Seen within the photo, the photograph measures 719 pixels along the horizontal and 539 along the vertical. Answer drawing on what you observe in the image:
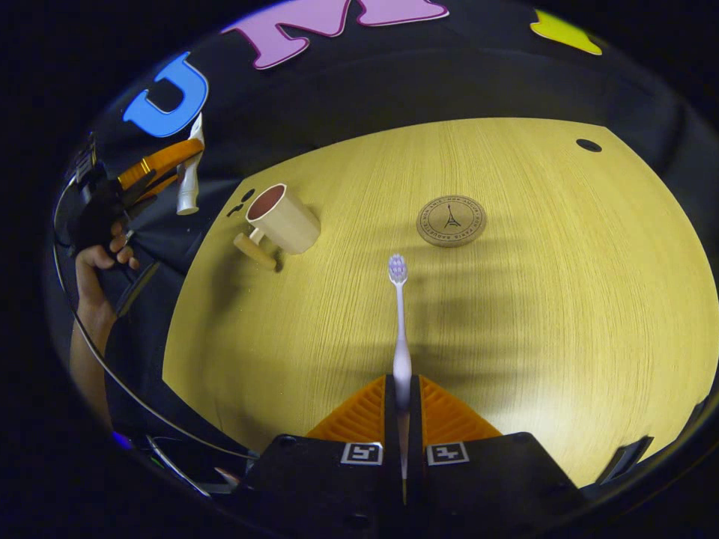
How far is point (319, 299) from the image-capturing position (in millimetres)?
323

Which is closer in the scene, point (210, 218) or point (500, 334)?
point (500, 334)

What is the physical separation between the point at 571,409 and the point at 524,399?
6.0 cm

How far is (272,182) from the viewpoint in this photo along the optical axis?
603mm

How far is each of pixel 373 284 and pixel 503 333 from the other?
0.167 meters

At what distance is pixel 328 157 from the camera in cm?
54.5

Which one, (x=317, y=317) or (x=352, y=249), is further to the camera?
(x=352, y=249)

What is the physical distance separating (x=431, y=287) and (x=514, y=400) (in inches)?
6.65

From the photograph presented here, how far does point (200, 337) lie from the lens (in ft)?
1.359

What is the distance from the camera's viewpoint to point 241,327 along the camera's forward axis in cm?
36.6

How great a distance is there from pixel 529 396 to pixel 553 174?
14.06 inches

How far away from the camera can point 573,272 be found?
0.190 metres

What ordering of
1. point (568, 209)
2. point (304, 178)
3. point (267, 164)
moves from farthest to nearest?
1. point (267, 164)
2. point (304, 178)
3. point (568, 209)

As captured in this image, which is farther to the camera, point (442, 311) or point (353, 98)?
point (353, 98)

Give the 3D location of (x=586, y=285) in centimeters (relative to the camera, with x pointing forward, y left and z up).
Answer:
(17.4, -24.6, -1.8)

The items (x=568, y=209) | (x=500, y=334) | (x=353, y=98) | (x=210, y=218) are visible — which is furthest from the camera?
(x=210, y=218)

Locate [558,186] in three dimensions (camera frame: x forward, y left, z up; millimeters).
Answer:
(244, -286, 145)

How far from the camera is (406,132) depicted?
0.472 meters

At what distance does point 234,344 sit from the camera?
14.04 inches

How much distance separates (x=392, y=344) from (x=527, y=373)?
0.488 ft

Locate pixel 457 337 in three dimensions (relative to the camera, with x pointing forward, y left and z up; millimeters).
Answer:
(221, -98, -80)

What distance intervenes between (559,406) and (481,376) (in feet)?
0.317

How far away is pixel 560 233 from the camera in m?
0.217
